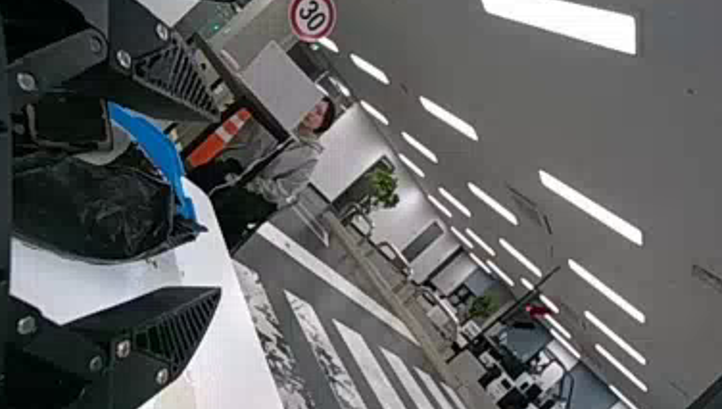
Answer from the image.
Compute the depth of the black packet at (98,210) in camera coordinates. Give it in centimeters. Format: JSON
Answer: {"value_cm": 46}
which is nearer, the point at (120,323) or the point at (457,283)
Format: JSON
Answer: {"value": "point at (120,323)"}
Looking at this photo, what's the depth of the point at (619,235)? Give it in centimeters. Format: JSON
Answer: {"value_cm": 434}
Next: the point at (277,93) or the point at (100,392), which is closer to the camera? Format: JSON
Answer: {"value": "point at (100,392)"}
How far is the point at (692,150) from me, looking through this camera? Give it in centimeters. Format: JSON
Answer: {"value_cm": 263}
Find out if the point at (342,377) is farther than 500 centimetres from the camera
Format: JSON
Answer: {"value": false}
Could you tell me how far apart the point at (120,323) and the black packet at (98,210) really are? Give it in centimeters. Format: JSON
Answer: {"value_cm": 37}
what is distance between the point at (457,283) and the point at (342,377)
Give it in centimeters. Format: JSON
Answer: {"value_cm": 535}
